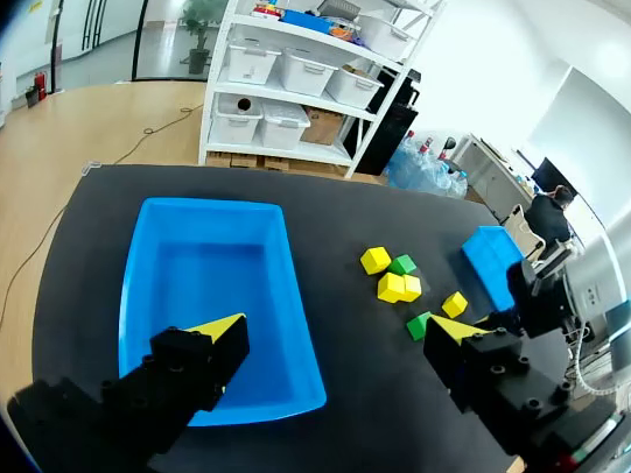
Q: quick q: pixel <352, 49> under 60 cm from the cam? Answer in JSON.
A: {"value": false}
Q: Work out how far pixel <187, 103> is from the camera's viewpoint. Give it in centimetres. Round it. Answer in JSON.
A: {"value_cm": 179}
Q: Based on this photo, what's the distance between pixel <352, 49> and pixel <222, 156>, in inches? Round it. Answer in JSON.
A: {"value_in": 42}
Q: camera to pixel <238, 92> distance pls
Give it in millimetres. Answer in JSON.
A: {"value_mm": 1140}
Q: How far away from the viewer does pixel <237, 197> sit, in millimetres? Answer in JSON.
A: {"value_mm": 381}
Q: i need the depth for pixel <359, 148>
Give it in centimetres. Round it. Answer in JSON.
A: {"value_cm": 171}
